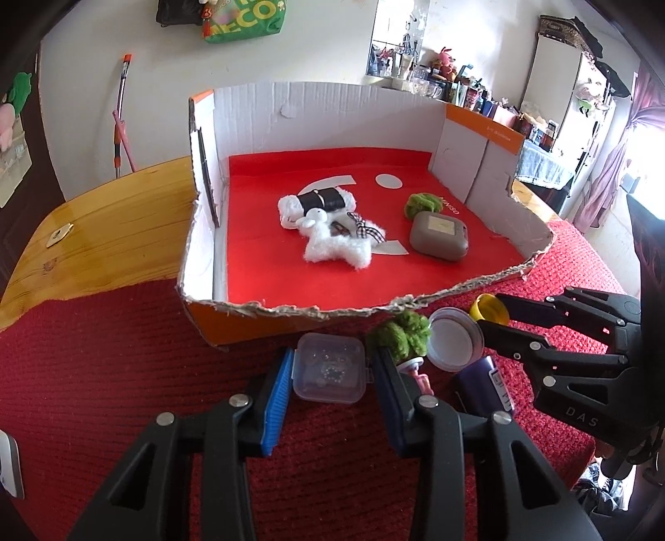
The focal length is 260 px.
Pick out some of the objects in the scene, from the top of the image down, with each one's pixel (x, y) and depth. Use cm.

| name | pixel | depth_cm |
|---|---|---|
| green yarn pompom | [416, 203] | 21.5 |
| white plush dog | [321, 246] | 16.9 |
| cardboard box | [242, 276] | 16.1 |
| yellow plastic cap | [487, 307] | 16.1 |
| green yarn pompom | [406, 336] | 12.1 |
| white round lid | [450, 345] | 14.4 |

